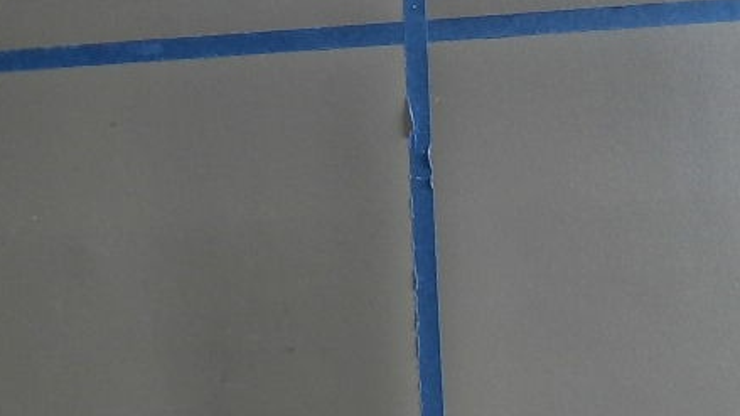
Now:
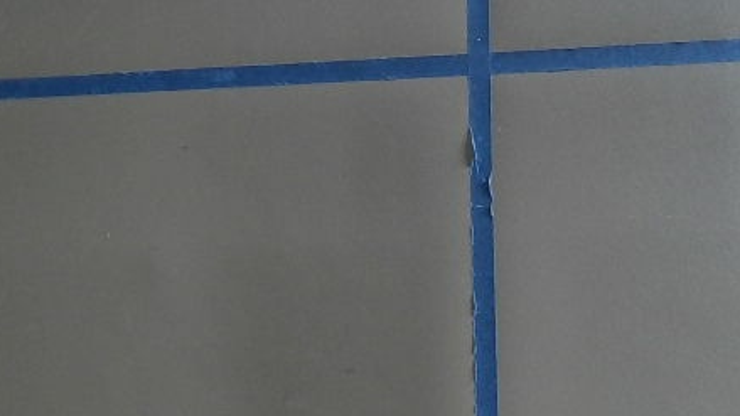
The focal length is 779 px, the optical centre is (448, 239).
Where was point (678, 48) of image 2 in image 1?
[617, 12]
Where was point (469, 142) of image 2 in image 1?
[407, 112]
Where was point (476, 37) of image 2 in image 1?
[411, 5]
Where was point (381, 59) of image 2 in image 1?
[314, 29]
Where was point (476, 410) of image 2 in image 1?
[420, 386]
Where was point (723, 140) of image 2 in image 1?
[664, 105]
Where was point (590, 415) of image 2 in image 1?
[536, 387]
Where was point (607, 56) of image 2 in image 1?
[546, 21]
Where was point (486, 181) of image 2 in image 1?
[425, 152]
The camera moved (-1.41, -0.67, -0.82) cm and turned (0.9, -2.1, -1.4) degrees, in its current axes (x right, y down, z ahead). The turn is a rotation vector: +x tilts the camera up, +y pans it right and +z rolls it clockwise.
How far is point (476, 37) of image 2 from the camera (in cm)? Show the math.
In image 1: (411, 5)
Lens distortion: small
Corrected for the turn = (411, 5) rotated by (-0.9, 2.1, 1.4) degrees = (445, 18)
Disparity in x = 445 - 476 = -31 px
Pixels from centre = 445 - 448 = -3 px
Depth = (focal length * move right - pixels from centre * move ahead) / disparity = (779 * (-1.41) - (-3) * (-0.82)) / (-31) = (-1098.39 - 2.46) / (-31) = -1100.85 / (-31) = 35.5 cm
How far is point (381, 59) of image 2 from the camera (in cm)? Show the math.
In image 1: (314, 29)
Lens distortion: small
Corrected for the turn = (314, 29) rotated by (-0.9, 2.1, 1.4) degrees = (349, 40)
Disparity in x = 349 - 381 = -32 px
Pixels from centre = 349 - 448 = -99 px
Depth = (focal length * move right - pixels from centre * move ahead) / disparity = (779 * (-1.41) - (-99) * (-0.82)) / (-32) = (-1098.39 - 81.18) / (-32) = -1179.57 / (-32) = 36.9 cm
